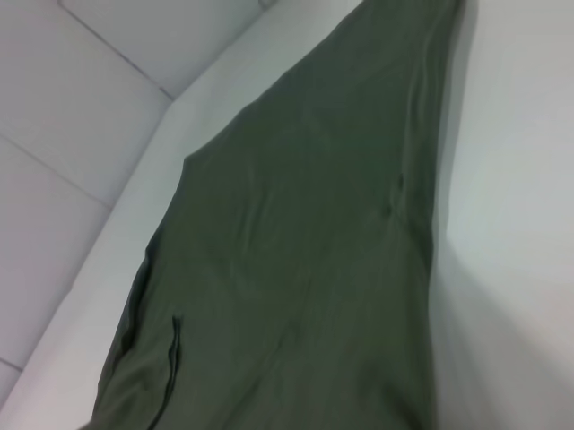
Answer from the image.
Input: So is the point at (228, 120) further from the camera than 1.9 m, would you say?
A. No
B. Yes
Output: A
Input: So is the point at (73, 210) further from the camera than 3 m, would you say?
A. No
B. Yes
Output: A
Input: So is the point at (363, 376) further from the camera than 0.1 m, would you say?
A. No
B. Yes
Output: B
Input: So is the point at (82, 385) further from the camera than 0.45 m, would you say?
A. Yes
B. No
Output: A
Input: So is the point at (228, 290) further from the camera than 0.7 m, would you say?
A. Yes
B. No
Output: B
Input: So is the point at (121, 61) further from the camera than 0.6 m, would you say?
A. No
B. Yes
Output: B
